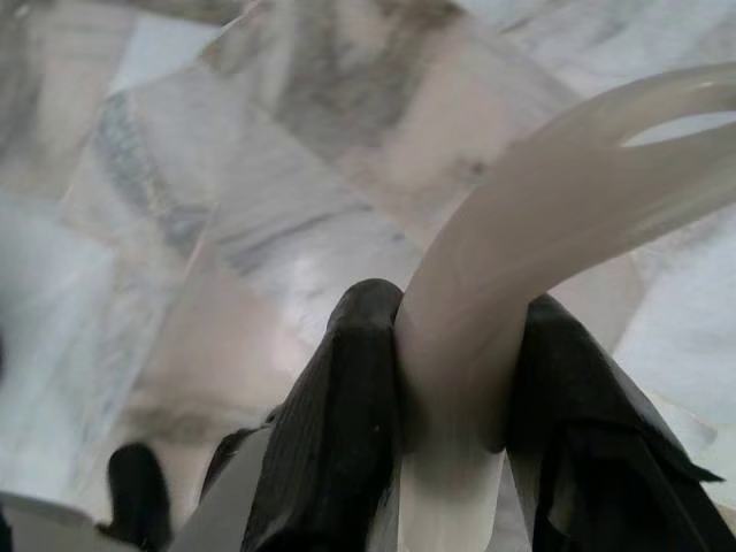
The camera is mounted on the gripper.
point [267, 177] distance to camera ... 67.9 centimetres.
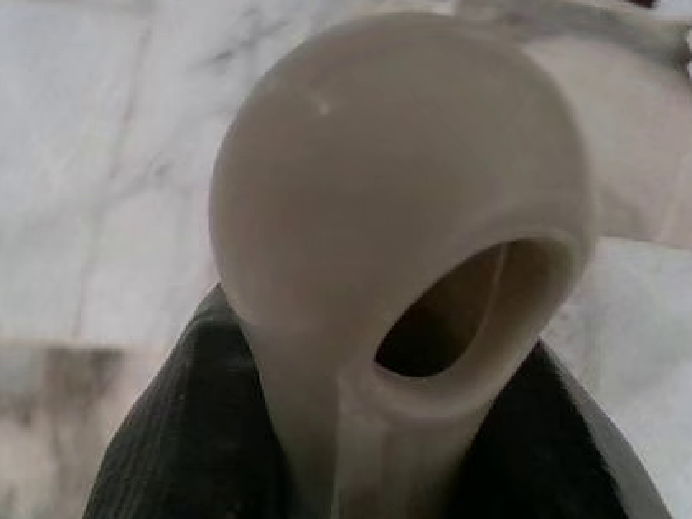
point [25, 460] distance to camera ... 66.2 centimetres.
